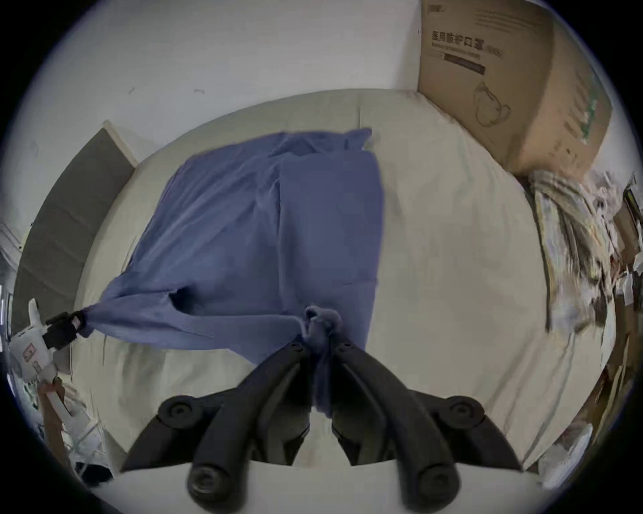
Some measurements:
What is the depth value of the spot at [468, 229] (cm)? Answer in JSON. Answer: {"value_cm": 21.7}
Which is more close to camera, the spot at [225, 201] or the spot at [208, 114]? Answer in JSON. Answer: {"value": "spot at [225, 201]"}
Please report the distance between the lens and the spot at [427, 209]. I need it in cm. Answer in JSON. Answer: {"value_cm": 23.9}
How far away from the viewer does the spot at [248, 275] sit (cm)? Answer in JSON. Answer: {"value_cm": 22.7}
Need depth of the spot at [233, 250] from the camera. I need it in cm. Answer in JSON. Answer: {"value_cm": 24.7}
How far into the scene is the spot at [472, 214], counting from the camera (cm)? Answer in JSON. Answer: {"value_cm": 22.7}
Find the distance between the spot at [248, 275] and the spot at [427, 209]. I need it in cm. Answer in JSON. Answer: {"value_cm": 25.8}
